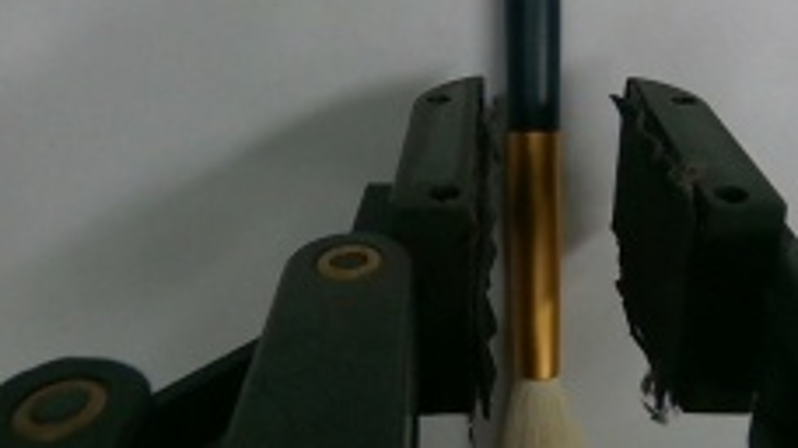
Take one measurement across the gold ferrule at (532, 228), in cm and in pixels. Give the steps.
True span ≈ 3.7 cm
Edges: (532, 134), (532, 379)
Span in pixels = 379 − 134 = 245 px
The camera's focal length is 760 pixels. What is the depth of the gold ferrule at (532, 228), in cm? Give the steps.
Depth = focal length × true span / span in pixels = 760 × 3.7 / 245 = 11.5 cm
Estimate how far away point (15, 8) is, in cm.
10.5
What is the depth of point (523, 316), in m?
0.111
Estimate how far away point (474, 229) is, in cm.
7.2
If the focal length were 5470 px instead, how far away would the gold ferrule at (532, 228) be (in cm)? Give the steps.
Depth = focal length × true span / span in pixels = 5470 × 3.7 / 245 = 82.6 cm
